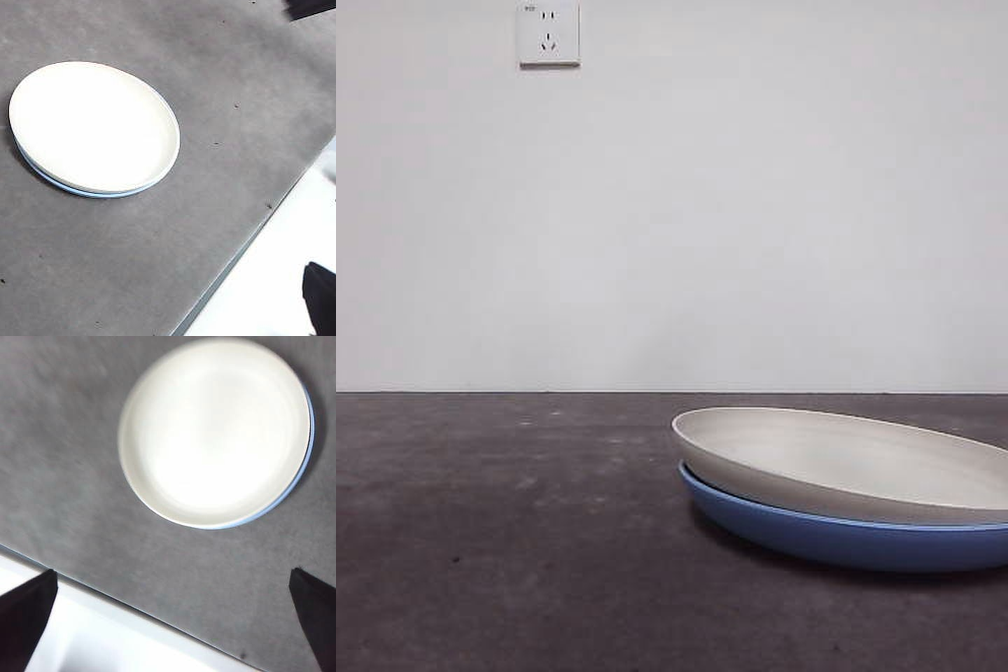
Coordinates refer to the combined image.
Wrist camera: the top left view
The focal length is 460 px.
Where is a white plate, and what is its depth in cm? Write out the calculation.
Location: (94, 126)
Edges: (11, 130), (179, 130)
Size in the image = 179 - 11 = 168 px
Real size ≈ 20.1 cm
Depth = focal length * real size / size in the image = 460 * 20.1 / 168 = 55.0 cm
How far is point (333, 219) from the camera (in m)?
0.574
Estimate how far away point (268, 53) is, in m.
0.738
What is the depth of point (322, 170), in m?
0.617
